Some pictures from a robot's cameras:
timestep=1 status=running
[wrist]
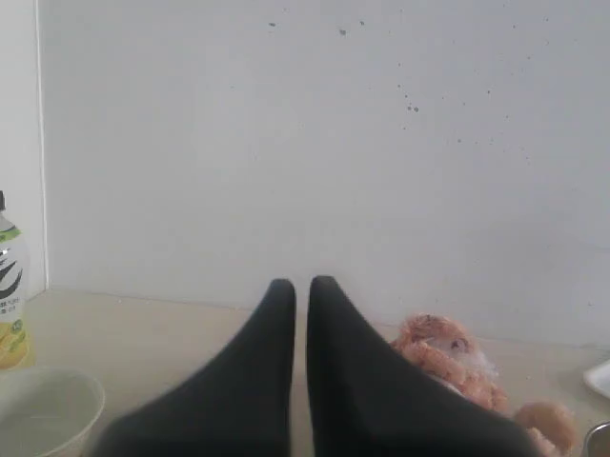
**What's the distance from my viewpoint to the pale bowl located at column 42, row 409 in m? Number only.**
0.439

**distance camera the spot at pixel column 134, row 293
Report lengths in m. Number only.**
0.738

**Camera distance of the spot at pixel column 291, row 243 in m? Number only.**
0.695

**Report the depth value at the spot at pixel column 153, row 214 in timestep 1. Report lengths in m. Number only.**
0.705

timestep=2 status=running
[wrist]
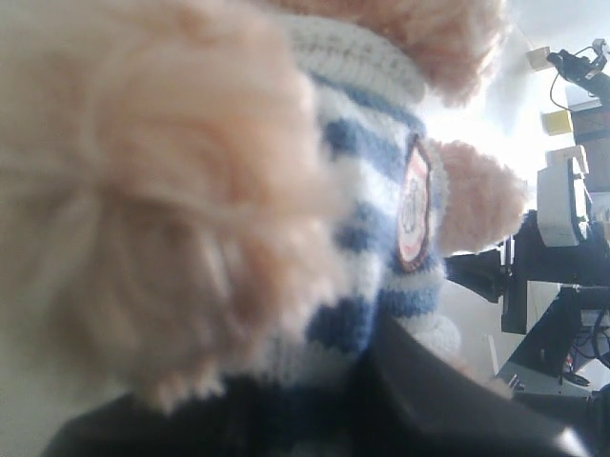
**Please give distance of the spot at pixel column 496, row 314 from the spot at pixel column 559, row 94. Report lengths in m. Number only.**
1.136

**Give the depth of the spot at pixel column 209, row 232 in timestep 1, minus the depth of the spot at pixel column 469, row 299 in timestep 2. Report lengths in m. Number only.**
0.126

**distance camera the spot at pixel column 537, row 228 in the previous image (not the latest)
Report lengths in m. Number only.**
0.658

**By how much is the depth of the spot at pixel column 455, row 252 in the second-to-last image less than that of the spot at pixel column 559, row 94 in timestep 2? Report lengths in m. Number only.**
0.829

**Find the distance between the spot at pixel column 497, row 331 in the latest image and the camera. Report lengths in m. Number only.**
0.639

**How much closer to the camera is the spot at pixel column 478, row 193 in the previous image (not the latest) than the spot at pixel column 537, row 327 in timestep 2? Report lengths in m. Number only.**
0.169

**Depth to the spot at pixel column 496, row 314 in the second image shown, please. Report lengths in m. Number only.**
0.648

